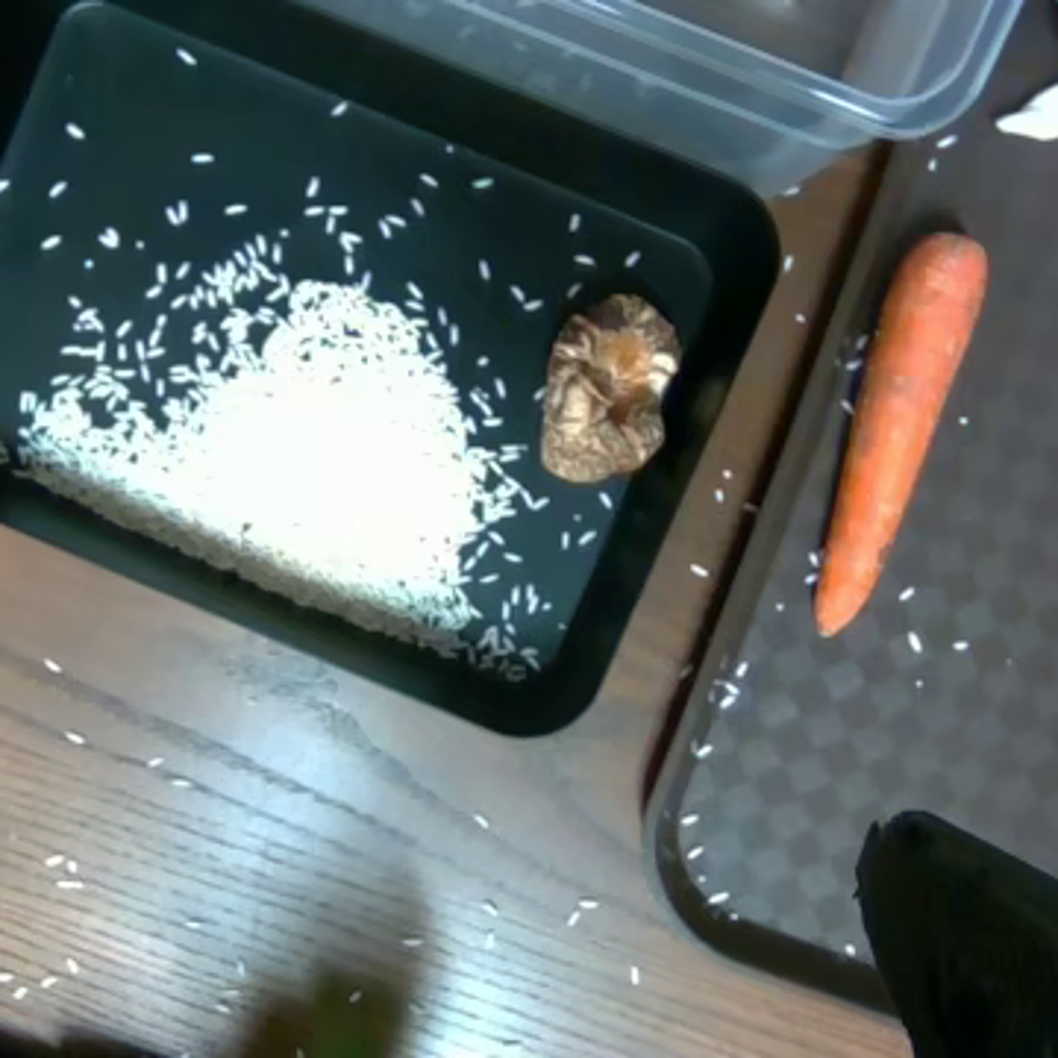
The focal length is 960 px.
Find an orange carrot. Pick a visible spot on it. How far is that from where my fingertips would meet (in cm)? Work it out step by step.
Where the fingertips would meet: at (405, 867), depth ≈ 9.5 cm
Orange carrot: at (933, 304), depth ≈ 30.4 cm
Ahead = object depth - fingertip depth = 30.4 - 9.5 = 20.9 cm
Right of the fingertips ≈ 16.7 cm
Down from the fingertips ≈ -10.6 cm
Straight-line distance = √(ahead² + right² + down²) = √(20.9² + 16.7² + (-10.6)²) = 28.8 cm
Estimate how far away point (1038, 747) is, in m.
0.331
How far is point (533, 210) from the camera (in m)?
0.331
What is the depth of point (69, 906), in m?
0.349
